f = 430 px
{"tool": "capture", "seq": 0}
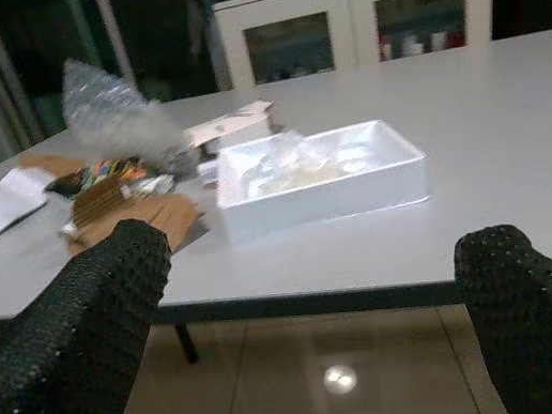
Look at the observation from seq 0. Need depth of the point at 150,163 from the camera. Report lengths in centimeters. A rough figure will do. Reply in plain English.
The camera is separated from the point at 150,163 by 43 cm.
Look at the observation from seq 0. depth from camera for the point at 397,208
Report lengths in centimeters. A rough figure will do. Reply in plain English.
As far as I can tell, the point at 397,208 is 33 cm from the camera.
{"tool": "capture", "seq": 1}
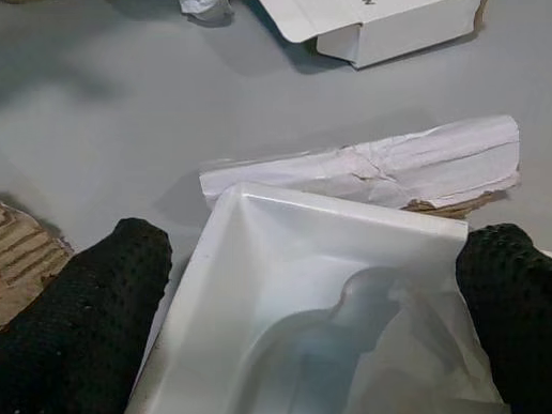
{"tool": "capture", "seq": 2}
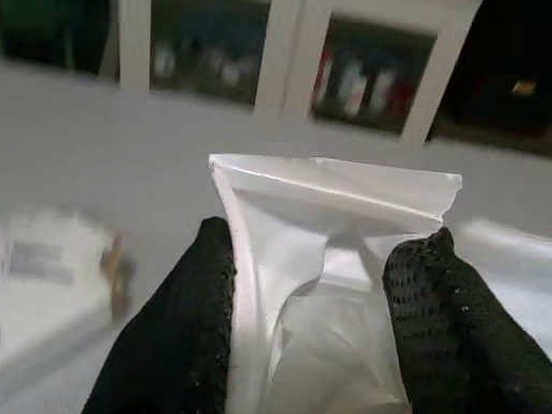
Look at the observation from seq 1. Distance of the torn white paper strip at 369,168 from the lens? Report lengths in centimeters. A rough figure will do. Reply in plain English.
The torn white paper strip at 369,168 has a depth from the camera of 12 cm.
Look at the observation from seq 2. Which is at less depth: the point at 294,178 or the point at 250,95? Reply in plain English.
Of the two, the point at 294,178 and the point at 250,95, the one nearest the camera is the point at 294,178.
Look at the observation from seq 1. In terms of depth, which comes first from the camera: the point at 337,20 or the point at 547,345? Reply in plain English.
Comparing how far the point at 337,20 and the point at 547,345 are from the camera, the nearer is the point at 547,345.
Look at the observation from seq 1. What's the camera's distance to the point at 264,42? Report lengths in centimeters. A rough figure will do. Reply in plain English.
The range from the camera to the point at 264,42 is 19 cm.
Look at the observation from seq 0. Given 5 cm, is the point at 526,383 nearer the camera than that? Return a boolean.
False
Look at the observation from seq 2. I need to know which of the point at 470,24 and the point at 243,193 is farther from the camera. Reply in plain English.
Checking the point at 470,24 against the point at 243,193, the farther from the camera turns out to be the point at 470,24.
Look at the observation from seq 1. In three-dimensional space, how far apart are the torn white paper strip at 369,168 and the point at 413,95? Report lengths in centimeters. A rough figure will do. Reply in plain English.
The actual distance between the torn white paper strip at 369,168 and the point at 413,95 is close to 6 cm.
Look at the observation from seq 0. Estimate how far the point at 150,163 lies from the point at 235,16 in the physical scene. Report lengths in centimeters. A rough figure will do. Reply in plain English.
The point at 235,16 and the point at 150,163 are 86 cm apart.
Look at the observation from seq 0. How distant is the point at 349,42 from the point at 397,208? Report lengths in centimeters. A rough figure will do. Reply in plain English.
Measured in 3D, the distance from the point at 397,208 to the point at 349,42 is 94 cm.
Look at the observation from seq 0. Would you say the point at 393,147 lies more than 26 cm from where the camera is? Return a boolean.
True
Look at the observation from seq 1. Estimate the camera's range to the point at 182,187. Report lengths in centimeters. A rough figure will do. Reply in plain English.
The camera sees the point at 182,187 at a depth of 14 cm.
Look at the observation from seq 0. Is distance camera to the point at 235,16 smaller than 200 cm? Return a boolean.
True
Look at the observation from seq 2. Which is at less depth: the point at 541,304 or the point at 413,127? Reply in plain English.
Of the two, the point at 541,304 and the point at 413,127, the one nearest the camera is the point at 541,304.
